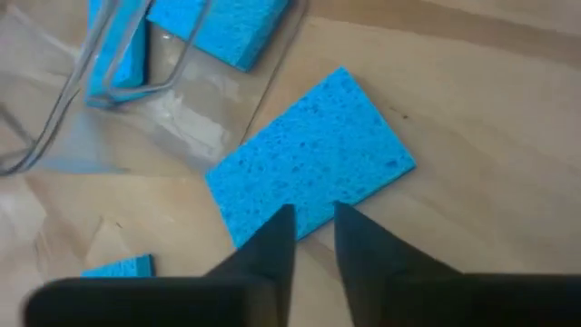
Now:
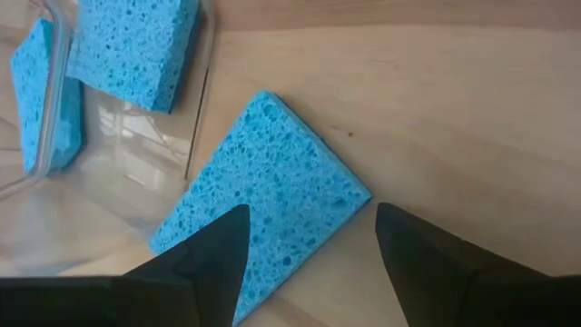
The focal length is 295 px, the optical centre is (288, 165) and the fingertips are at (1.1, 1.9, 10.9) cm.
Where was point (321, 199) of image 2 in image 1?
[377, 159]
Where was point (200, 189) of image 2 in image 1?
[267, 136]
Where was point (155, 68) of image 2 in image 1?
[248, 30]
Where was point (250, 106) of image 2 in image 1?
[329, 77]
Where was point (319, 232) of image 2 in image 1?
[370, 184]
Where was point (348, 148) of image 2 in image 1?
[401, 127]
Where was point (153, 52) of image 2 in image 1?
[249, 17]
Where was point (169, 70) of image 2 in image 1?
[258, 35]
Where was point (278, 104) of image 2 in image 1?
[354, 79]
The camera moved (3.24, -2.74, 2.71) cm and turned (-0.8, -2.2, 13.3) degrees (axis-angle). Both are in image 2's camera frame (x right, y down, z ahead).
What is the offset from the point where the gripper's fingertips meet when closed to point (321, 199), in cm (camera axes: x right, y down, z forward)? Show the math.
Same point in image 1: (377, 159)
Lens distortion: small
With the camera's turn undone = (377, 159) rotated by (0.8, 2.2, -13.3) degrees = (385, 133)
Disparity in y = 133 - 199 = -66 px
Pixels from centre = 133 - 165 = -32 px
Depth = (focal length × move down - pixels from centre × move ahead) / disparity = (295 × (-2.74) - (-32) × 2.71) / (-66) = (-808.3 - (-86.72)) / (-66) = -721.58 / (-66) = 10.9 cm
Right of the camera = (x - centre x) × depth / focal length = (321 - 288) × 10.9 / 295 = 1.2 cm
Down from the camera = (y - centre y) × depth / focal length = (199 - 165) × 10.9 / 295 = 1.3 cm
From the fingertips = (right, down, depth) - fingertips = (1.2, 1.3, 10.9) - (1.1, 1.9, 10.9) = (0.1, -0.6, 0.0) cm
Between the fingers? yes
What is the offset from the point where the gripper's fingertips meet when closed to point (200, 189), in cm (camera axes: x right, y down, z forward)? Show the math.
Same point in image 1: (267, 136)
Lens distortion: small
With the camera's turn undone = (267, 136) rotated by (0.8, 2.2, -13.3) degrees = (272, 136)
Disparity in x = 272 - 200 = 72 px
Pixels from centre = 272 - 288 = -16 px
Depth = (focal length × move right - pixels from centre × move ahead) / disparity = (295 × 3.24 - (-16) × 2.71) / 72 = (955.8 - (-43.36)) / 72 = 999.16 / 72 = 13.9 cm
Right of the camera = (x - centre x) × depth / focal length = (200 - 288) × 13.9 / 295 = -4.1 cm
Down from the camera = (y - centre y) × depth / focal length = (189 - 165) × 13.9 / 295 = 1.1 cm
From the fingertips = (right, down, depth) - fingertips = (-4.1, 1.1, 13.9) - (1.1, 1.9, 10.9) = (-5.2, -0.8, 3.0) cm
Between the fingers? no
